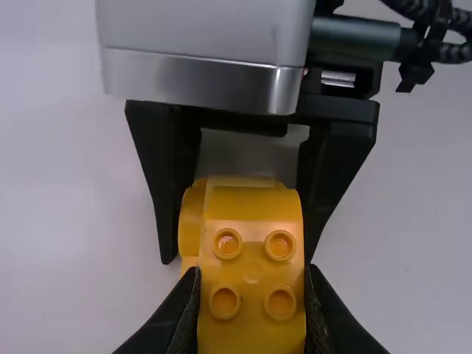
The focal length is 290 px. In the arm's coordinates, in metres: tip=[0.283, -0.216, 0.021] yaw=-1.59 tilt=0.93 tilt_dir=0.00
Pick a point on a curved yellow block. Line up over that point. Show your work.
Curved yellow block: pixel (252, 254)
Spot straight below the gripper: (243, 284)
Offset right in the picture ≈ 0.003 m
Offset up in the picture ≈ 0.008 m
Picture right, in the arm's axes = (cos(yaw), sin(yaw)) = (cos(-1.59), sin(-1.59)) = (-0.019, -1.000)
Picture up, in the arm's axes = (-sin(yaw), cos(yaw)) = (1.000, -0.019)
Move = offset right · picture right + offset up · picture up = 0.003 · (-0.019, -1.000) + 0.008 · (1.000, -0.019) = (0.008, -0.003) m
Goal = tip + move = (0.283, -0.216) + (0.008, -0.003) = (0.291, -0.219) m
Length of the move = √(0.008² + (-0.003)²) = 0.009 m
Lined up before the move (within 0.02 m)? 0.009 < 0.02, so yes
